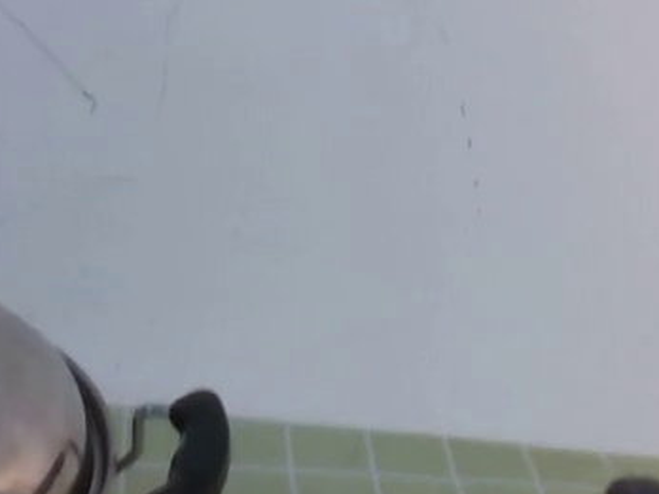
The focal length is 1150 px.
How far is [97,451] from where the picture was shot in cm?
42.0

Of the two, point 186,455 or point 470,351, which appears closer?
point 186,455

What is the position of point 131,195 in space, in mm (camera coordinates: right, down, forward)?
(-109, -28, 624)

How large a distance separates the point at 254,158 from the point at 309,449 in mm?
173

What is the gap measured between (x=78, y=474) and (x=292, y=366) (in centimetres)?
29.4

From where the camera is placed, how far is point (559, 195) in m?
0.651

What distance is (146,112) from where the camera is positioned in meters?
0.603

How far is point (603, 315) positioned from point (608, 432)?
84 millimetres

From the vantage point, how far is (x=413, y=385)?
2.289 ft

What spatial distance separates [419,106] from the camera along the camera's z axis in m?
0.618

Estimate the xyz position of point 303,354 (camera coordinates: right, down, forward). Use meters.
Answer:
(-0.015, 0.064, 0.681)

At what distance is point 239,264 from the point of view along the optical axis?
65.0 centimetres

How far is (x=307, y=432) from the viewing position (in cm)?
67.7

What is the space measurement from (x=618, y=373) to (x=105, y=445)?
1.245 feet

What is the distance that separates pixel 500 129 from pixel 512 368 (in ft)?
0.503

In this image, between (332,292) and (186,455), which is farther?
(332,292)

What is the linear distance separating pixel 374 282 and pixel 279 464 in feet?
0.383

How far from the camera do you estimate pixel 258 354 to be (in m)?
0.678

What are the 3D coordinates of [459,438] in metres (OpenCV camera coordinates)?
(0.078, 0.116, 0.709)

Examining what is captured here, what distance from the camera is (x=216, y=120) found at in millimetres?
609
